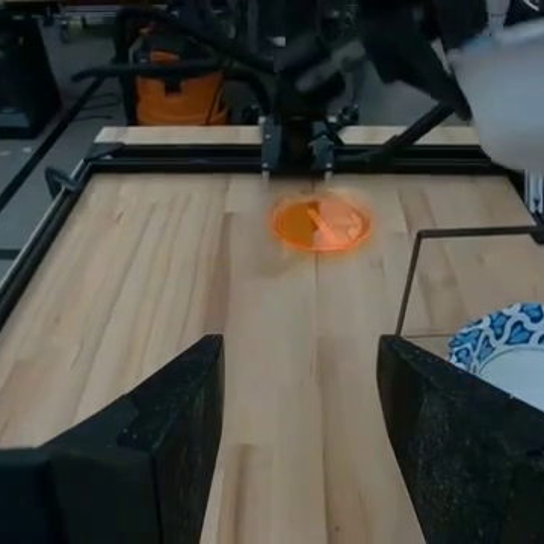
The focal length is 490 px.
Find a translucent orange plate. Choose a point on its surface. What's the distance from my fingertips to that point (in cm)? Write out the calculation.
Where the fingertips would meet: pixel (309, 362), depth: about 11.0 cm
Translucent orange plate: pixel (319, 221), depth: about 74.5 cm
Forward = object depth - fingertip depth = 74.5 - 11.0 = 63.5 cm
Right of the fingertips: about 7.4 cm
Down from the fingertips: about -10.3 cm
Total distance = sqrt(forward^2 + right^2 + down^2) = sqrt(63.5^2 + 7.4^2 + (-10.3)^2) = 64.8 cm
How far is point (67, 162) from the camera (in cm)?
266.9
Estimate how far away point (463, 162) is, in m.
0.844
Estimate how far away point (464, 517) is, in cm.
7.2
